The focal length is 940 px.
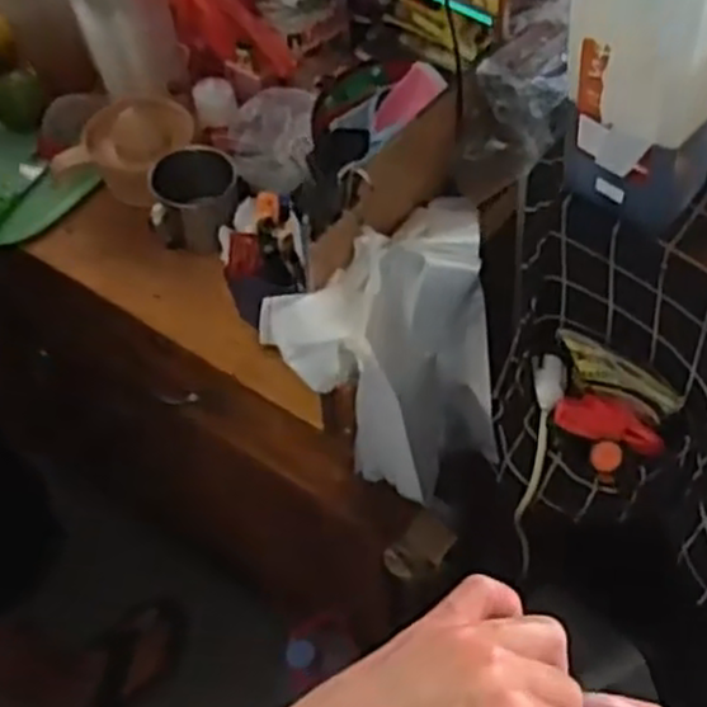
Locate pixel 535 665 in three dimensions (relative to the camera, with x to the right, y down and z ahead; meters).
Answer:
(0.069, 0.120, 0.344)

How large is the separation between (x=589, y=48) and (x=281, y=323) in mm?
293

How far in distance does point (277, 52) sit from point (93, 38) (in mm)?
197

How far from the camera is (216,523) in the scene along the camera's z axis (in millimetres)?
1661

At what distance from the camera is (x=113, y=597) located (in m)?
1.618

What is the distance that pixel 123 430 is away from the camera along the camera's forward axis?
62.15 inches

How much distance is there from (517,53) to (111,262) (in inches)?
19.93

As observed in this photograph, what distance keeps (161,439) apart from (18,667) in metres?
0.414

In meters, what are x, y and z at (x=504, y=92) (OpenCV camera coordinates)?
(0.117, -0.195, 0.715)

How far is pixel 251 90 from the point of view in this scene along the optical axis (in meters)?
1.069

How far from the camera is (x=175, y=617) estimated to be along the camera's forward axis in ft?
5.438

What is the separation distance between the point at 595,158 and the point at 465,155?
0.167 metres

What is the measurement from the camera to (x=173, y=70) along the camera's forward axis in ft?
3.653

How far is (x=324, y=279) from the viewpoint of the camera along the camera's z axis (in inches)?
27.81

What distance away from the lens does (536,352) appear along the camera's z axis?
73.6 cm

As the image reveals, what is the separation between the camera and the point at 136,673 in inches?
64.25

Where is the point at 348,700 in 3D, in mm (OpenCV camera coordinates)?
(-1, 123, 328)

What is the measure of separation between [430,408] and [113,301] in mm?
364
